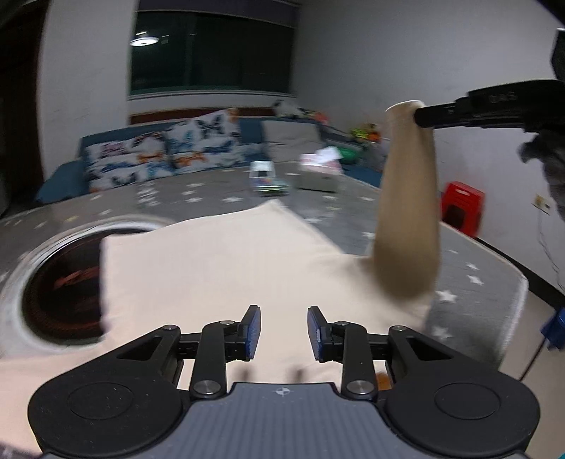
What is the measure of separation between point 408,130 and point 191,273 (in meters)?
0.257

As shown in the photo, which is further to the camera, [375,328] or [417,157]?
[375,328]

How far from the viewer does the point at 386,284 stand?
10.17 inches

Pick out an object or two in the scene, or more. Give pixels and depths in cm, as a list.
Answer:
- red plastic stool [463,207]: 147.4 cm
- grey star-patterned table cover [466,261]: 34.6 cm
- round recessed burner [60,282]: 23.6 cm
- cream garment [226,268]: 28.4 cm
- sleeve [410,212]: 21.6 cm
- tissue box [318,171]: 53.3 cm

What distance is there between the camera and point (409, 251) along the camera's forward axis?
22.9 cm

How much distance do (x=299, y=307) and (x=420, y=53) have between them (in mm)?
2474

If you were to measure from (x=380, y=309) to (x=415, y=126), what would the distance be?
0.573 ft

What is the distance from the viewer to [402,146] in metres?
0.203

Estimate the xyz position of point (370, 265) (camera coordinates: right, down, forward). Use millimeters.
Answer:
(96, 19, 283)

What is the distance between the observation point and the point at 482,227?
1.629 m

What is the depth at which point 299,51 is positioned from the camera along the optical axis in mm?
2666

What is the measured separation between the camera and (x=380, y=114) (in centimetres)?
214.4

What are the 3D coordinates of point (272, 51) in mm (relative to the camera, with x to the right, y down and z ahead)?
(-147, -2473, 2608)

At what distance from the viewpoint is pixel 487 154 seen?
144.0 cm

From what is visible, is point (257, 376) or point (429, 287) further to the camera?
point (429, 287)

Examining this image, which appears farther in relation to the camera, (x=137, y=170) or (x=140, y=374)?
(x=137, y=170)

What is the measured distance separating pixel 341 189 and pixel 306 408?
0.567 meters

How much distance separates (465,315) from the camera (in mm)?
241
